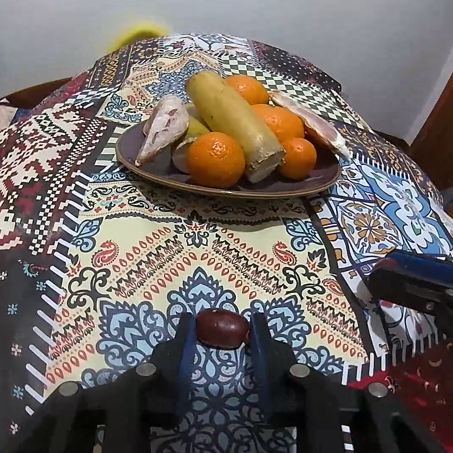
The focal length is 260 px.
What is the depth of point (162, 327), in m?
0.123
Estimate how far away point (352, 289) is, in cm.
15.1
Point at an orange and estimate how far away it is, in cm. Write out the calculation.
Position in the image: (215, 159)
Opposite edges: (186, 155), (245, 164)
Size in the image = √((245 - 186)² + (164 - 155)²) = 60 px
Real size ≈ 3.6 cm
Depth = focal length · real size / size in the image = 260 · 3.6 / 60 = 15.6 cm
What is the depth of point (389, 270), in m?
0.116
